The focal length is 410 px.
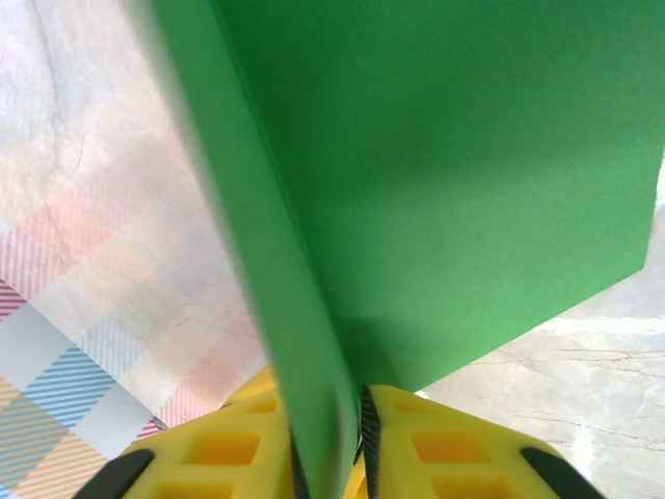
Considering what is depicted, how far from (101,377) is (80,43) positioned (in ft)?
1.933

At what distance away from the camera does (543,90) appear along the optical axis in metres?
0.081

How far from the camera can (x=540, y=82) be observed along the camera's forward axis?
0.080m

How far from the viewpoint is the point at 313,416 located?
8.1 centimetres

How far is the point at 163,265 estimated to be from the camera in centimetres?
23.5

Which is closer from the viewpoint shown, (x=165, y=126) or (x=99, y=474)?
(x=99, y=474)

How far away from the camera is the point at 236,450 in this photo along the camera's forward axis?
7.1 cm

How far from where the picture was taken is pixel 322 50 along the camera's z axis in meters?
0.094

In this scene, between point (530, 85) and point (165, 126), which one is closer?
point (530, 85)

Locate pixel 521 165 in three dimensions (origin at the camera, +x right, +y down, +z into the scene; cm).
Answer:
(4.4, -1.9, 9.2)

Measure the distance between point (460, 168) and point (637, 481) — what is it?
148 mm

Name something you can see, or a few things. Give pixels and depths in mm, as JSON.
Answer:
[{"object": "sheet", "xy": [447, 187], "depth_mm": 101}]

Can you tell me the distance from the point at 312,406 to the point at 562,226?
0.072 m

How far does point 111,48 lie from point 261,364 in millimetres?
190

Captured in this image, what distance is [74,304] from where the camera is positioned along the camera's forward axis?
1.311 feet

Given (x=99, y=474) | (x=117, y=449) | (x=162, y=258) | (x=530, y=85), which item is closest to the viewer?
(x=99, y=474)

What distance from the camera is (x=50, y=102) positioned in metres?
0.179

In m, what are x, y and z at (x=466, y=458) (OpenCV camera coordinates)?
(0.023, 0.035, 0.068)
